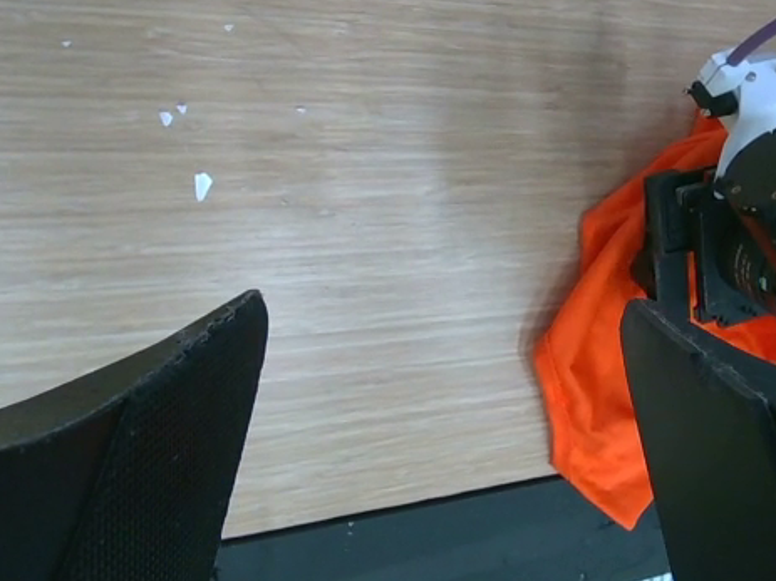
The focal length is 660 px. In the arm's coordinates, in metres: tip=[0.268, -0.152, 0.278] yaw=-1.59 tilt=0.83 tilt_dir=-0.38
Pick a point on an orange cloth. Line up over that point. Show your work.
Orange cloth: at (599, 456)
Where the gripper would land: (291, 208)
Gap right in the picture ~ 0.213 m
Gap up in the picture ~ -0.187 m
Picture right, in the arm's axes = (cos(yaw), sin(yaw)) = (cos(-1.59), sin(-1.59)) = (-0.019, -1.000)
Picture up, in the arm's axes = (-sin(yaw), cos(yaw)) = (1.000, -0.019)
Move = gap right * picture right + gap up * picture up = 0.213 * (-0.019, -1.000) + (-0.187) * (1.000, -0.019) = (-0.191, -0.209) m
Goal = tip + move = (0.268, -0.152) + (-0.191, -0.209) = (0.077, -0.361) m
Length of the move = sqrt((-0.191)**2 + (-0.209)**2) = 0.283 m
Lined up already (within 0.02 m)? 0.283 >= 0.02, so no
